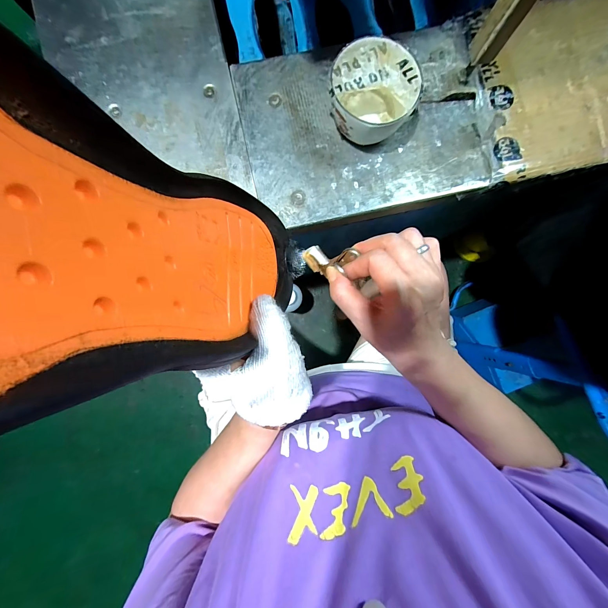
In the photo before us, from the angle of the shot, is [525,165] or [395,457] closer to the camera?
[395,457]

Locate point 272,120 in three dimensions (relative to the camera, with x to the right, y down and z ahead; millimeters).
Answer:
(-43, -255, 385)

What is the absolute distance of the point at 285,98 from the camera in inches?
15.27

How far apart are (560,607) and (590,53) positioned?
64.8 centimetres

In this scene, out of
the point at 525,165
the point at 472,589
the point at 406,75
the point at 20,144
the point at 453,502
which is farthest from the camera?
the point at 525,165

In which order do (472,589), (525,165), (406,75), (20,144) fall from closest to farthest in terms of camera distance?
(20,144) → (472,589) → (406,75) → (525,165)

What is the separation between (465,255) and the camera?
1.084m

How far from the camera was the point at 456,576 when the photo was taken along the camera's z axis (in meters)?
0.160

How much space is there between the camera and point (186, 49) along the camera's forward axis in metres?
0.388

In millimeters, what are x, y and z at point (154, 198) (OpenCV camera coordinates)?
(-70, -49, 130)

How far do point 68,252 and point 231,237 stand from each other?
118 mm

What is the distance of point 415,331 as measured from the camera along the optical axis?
21.5 cm

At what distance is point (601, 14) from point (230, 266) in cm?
66.5

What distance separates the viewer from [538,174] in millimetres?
386

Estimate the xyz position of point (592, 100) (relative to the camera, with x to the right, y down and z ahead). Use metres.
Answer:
(0.414, -0.292, 0.398)

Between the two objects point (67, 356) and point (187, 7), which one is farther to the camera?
point (187, 7)

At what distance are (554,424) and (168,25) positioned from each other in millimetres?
1523

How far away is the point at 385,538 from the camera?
185 mm

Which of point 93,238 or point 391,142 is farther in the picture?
point 391,142

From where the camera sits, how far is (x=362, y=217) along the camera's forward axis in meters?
0.404

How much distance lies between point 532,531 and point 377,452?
4.06 inches

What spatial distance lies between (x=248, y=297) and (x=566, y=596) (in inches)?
9.80

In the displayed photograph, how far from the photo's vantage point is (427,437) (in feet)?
0.788
